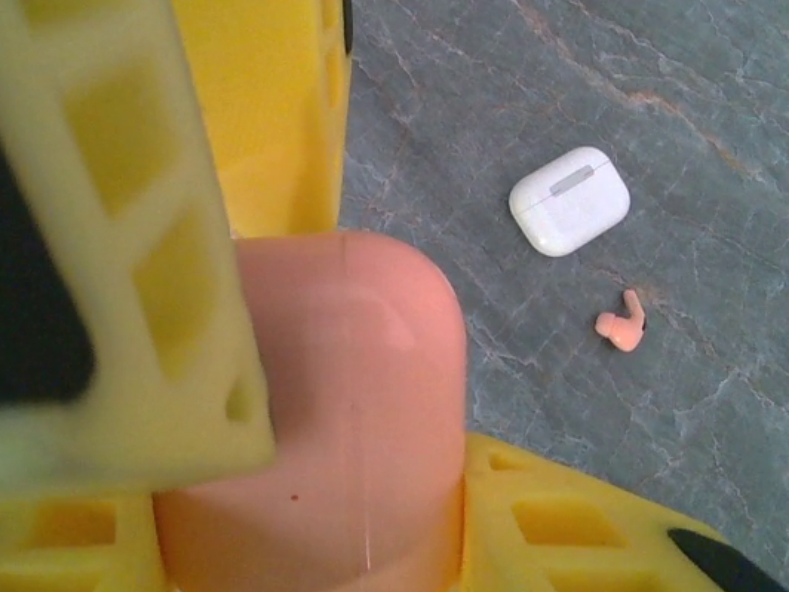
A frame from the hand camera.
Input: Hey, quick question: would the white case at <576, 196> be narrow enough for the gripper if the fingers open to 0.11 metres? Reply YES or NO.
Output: YES
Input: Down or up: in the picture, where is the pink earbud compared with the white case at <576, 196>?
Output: down
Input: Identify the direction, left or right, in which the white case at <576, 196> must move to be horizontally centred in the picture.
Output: left
